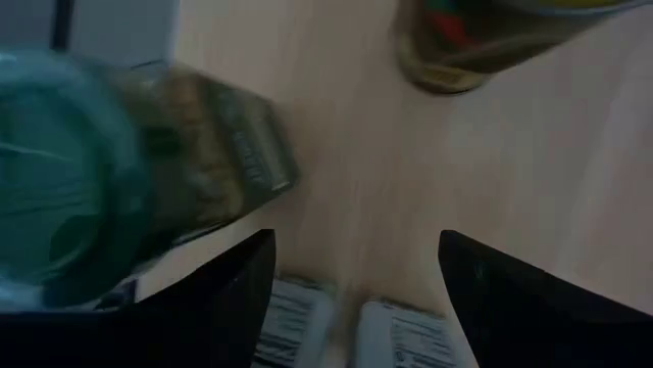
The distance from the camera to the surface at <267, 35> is 6 inches.
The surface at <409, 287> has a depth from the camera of 6 inches.
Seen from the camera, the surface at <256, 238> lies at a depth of 4 inches.
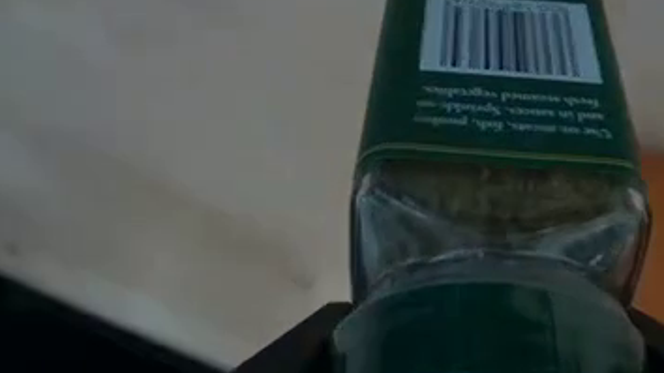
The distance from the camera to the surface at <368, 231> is 3 inches.
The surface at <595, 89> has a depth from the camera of 4 inches.
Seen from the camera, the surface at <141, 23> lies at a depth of 9 inches.
